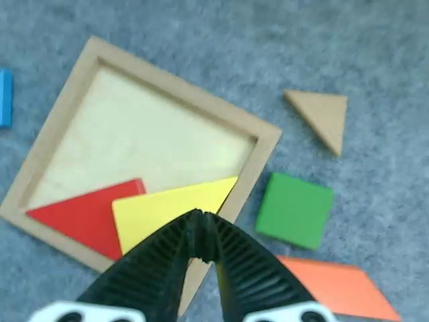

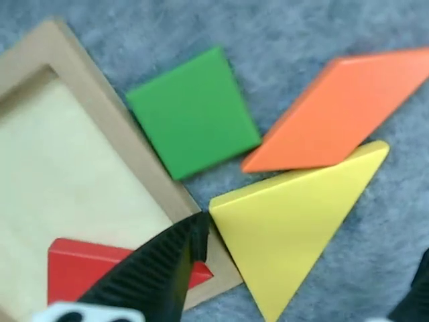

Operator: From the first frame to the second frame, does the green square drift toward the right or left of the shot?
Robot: left
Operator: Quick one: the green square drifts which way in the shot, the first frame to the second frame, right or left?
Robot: left
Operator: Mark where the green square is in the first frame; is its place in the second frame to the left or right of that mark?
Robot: left
